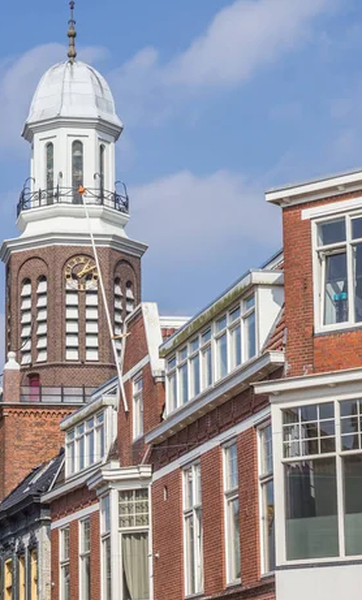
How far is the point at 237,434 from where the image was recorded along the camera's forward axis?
108ft

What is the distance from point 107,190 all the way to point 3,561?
76.8 ft

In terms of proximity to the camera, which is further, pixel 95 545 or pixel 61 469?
pixel 61 469

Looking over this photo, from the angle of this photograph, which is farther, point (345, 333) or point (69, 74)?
point (69, 74)

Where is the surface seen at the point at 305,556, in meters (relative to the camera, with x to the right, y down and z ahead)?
(2.11, 4.36, 28.31)

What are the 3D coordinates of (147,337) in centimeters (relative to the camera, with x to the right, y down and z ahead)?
(-79, 90, 3965)

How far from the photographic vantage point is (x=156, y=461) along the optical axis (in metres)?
39.1

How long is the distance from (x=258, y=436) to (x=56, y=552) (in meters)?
18.7

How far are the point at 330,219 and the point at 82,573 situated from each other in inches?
748

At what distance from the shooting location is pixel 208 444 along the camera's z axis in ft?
114

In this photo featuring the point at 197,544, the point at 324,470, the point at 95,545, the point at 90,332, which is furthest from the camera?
the point at 90,332

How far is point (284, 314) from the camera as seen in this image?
30412mm

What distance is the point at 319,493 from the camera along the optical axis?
92.9 ft

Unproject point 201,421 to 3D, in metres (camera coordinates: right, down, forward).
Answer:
(0.43, 2.58, 35.54)

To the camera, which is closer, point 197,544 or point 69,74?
point 197,544

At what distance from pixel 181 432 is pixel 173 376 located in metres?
1.62

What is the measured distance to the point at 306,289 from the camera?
29.5 metres

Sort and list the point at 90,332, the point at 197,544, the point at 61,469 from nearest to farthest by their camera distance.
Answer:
the point at 197,544 → the point at 61,469 → the point at 90,332

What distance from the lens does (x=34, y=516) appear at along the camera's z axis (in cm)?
5121

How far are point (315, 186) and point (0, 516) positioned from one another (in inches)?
1166

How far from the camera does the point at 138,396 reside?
136 ft

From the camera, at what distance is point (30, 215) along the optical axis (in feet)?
246

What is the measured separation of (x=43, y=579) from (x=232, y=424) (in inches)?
715
